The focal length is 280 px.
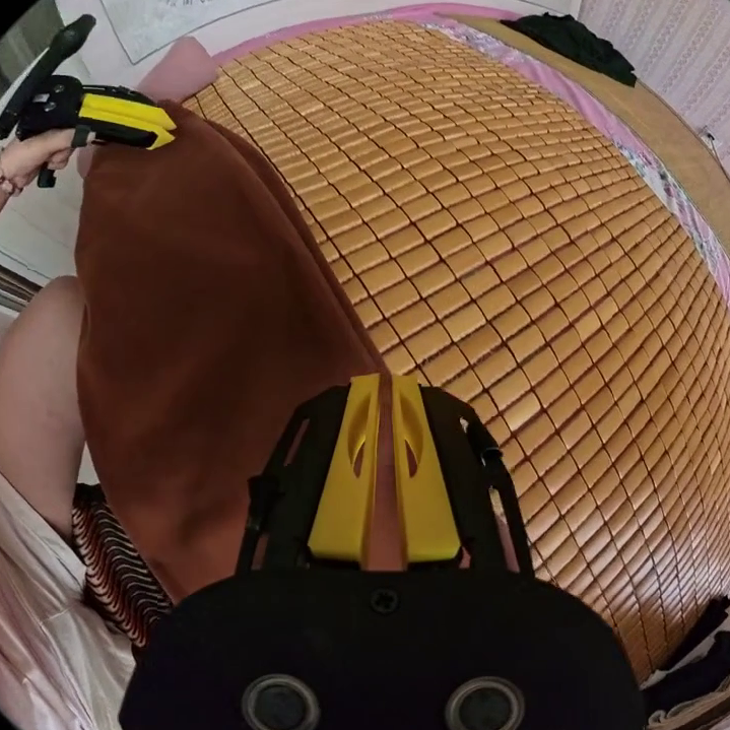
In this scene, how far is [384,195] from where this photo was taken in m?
0.296

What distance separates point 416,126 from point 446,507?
0.463m

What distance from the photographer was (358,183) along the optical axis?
0.302 metres

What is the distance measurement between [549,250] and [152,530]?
1.748 ft

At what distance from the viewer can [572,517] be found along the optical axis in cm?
21.7

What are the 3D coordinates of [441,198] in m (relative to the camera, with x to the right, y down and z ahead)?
(0.085, -0.195, 0.292)

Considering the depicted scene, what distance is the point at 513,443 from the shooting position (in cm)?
23.8

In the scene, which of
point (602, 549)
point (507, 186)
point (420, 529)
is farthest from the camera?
point (507, 186)

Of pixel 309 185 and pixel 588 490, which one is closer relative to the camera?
pixel 588 490

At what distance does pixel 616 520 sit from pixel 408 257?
1.239 feet

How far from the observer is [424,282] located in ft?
0.891

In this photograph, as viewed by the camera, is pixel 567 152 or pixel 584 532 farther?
pixel 567 152

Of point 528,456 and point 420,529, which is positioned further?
point 528,456

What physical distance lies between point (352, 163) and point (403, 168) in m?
0.064

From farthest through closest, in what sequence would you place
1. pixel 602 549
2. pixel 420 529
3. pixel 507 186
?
pixel 507 186 > pixel 602 549 > pixel 420 529

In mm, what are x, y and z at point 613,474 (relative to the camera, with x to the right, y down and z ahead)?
(273, 119, 222)

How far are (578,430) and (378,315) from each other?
9.41 inches

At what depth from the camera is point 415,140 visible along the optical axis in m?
0.316

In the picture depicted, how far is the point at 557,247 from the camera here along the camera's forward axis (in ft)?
0.917

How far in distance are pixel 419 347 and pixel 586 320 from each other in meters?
0.202

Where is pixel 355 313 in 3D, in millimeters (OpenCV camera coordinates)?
(-9, -49, 264)

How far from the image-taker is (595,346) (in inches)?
9.99

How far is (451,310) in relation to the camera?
0.265 meters
